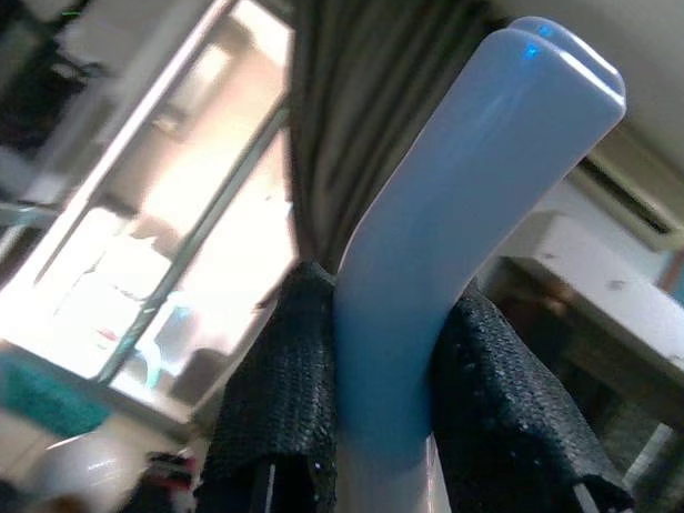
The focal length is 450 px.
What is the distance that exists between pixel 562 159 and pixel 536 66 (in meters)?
0.017

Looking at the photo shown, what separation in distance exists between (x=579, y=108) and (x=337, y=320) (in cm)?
5.0

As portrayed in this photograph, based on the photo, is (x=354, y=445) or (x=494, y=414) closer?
(x=494, y=414)

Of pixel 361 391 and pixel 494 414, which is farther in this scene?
pixel 361 391

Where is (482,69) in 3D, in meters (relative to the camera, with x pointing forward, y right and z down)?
(0.074, 0.023, -0.031)

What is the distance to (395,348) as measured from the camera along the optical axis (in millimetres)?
76

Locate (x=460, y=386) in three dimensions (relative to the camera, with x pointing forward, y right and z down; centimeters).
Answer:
(6.5, 1.7, 1.9)

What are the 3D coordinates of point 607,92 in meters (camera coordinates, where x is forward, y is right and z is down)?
(0.068, 0.040, -0.025)

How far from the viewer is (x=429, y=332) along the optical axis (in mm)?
76

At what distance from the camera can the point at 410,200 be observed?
0.235 feet

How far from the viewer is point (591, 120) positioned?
0.227 ft

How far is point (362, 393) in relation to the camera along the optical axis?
79 millimetres

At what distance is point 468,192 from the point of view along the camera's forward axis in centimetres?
7.3

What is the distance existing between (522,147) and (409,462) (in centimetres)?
5.8

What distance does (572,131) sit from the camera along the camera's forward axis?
0.227 ft

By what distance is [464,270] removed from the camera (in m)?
0.077

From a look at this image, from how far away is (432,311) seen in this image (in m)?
0.076

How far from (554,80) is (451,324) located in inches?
1.55

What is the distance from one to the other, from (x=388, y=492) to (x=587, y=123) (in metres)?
0.075

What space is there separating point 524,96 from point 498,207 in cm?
1.8
